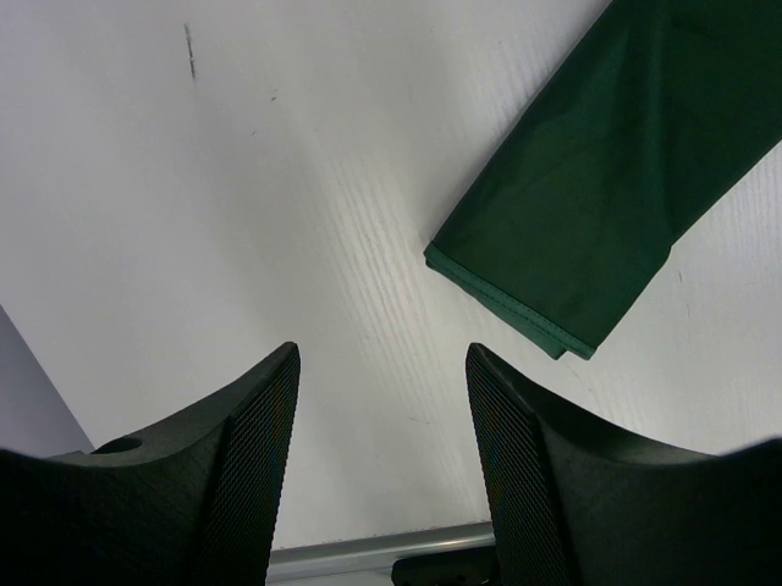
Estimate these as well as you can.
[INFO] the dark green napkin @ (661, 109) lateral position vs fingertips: 12 centimetres to the right
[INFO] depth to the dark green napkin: 20 centimetres
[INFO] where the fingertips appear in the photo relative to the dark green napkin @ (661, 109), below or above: below
